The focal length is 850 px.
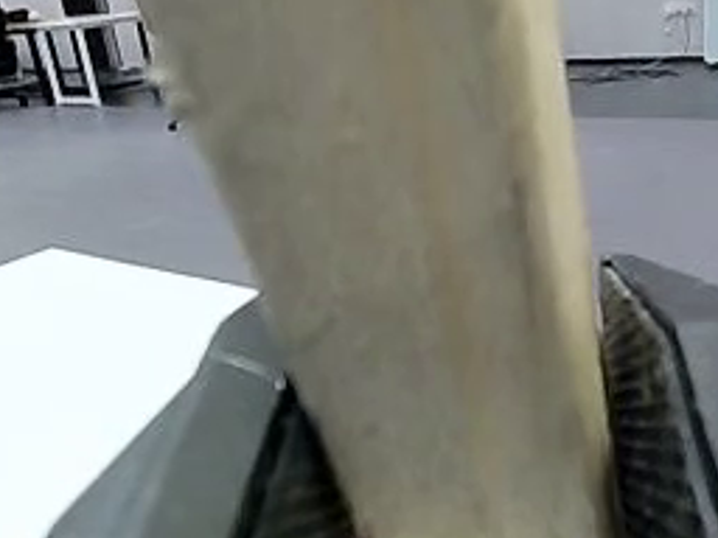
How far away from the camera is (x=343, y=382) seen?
0.066 metres

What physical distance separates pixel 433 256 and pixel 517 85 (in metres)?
0.013

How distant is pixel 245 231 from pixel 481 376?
20mm

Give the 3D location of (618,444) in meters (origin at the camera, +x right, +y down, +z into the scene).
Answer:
(0.023, 0.015, 0.072)

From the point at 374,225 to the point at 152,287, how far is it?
0.672 meters

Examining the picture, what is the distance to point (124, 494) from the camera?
2.48 inches

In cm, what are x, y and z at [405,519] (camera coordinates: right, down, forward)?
(0.4, 2.1, 7.2)

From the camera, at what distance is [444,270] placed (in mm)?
59

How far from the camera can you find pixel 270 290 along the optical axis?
0.064m

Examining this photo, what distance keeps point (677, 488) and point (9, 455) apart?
486mm

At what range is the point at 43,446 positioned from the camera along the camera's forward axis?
0.496 metres

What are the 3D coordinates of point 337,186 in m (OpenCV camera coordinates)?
(-0.001, -0.006, 0.058)

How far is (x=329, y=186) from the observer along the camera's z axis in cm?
5.8

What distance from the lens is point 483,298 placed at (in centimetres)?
6.0

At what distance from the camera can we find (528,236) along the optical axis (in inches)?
2.33

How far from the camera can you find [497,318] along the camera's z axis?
0.061 meters
